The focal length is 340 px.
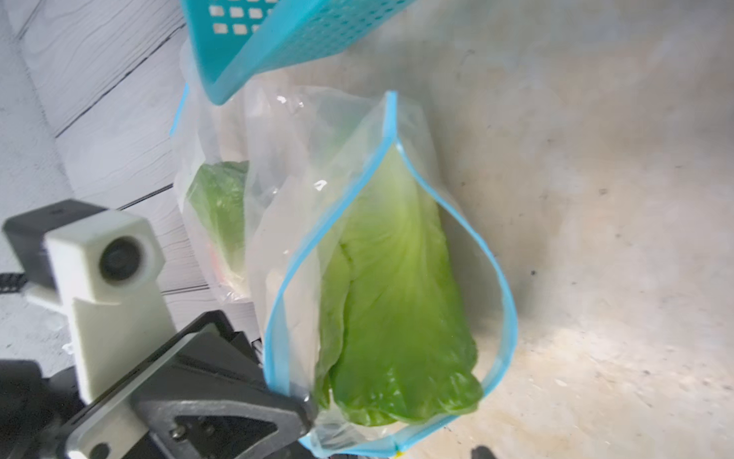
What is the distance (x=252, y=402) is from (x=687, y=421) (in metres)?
0.197

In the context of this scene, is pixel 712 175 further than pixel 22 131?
No

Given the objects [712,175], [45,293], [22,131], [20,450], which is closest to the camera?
[712,175]

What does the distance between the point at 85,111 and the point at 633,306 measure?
0.718 metres

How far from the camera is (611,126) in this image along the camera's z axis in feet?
0.470

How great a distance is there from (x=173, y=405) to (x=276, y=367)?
4.7 cm

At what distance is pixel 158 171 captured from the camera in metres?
0.608

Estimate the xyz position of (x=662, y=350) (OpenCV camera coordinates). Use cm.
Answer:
(13.5, 5.1, 14.1)

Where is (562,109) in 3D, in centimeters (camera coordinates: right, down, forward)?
(9.2, -5.2, 15.8)

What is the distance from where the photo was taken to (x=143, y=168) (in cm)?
59.7

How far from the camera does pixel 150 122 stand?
59.8cm

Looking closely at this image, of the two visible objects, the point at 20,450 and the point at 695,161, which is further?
the point at 20,450

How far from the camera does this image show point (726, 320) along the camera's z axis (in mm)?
123

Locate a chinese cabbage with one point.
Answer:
(394, 308)

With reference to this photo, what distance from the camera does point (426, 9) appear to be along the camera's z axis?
21.0cm

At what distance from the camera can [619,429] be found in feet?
0.530

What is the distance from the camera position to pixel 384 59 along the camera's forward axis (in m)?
0.249

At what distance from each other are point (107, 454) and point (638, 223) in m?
0.246
